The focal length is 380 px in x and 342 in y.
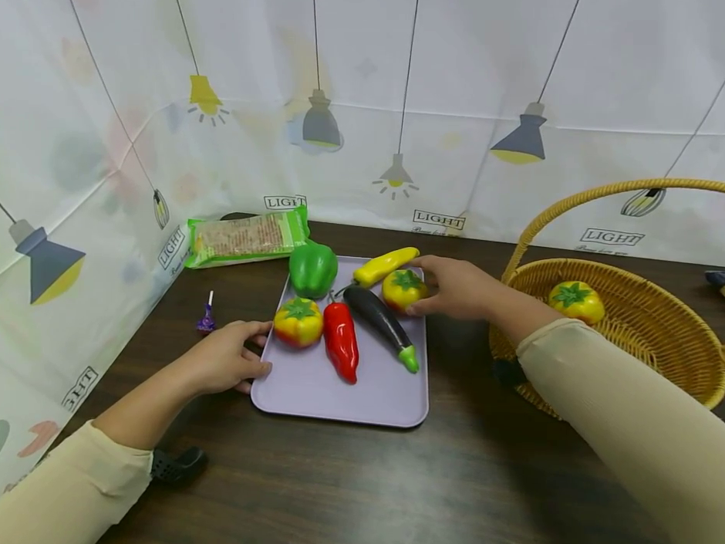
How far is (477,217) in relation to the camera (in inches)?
26.51

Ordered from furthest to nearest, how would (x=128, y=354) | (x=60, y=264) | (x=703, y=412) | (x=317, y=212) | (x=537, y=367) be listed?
(x=317, y=212), (x=128, y=354), (x=60, y=264), (x=537, y=367), (x=703, y=412)

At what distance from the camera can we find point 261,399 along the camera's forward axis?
45.9 cm

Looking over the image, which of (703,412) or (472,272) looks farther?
(472,272)

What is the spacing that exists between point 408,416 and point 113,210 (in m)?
0.445

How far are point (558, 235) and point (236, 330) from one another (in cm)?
55.7

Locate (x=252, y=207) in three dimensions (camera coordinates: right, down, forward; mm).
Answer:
(-216, -142, 742)

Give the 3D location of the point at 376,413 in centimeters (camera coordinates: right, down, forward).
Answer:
(1.7, 18.6, 44.9)

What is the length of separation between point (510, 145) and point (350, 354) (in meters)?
0.394

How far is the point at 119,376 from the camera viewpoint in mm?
503

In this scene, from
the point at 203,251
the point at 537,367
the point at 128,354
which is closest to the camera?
the point at 537,367

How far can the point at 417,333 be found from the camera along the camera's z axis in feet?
1.722

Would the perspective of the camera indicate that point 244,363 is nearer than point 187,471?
No

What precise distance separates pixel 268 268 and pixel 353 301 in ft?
0.630

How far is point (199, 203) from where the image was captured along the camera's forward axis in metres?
0.695

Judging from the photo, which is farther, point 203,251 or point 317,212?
point 317,212

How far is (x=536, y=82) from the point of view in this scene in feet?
1.565

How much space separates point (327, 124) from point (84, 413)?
556 millimetres

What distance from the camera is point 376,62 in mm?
510

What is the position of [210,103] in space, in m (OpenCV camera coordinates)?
(-0.240, -0.294, 0.592)

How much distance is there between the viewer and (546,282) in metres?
0.566

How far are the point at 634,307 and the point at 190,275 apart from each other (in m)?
0.685

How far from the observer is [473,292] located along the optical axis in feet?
1.356
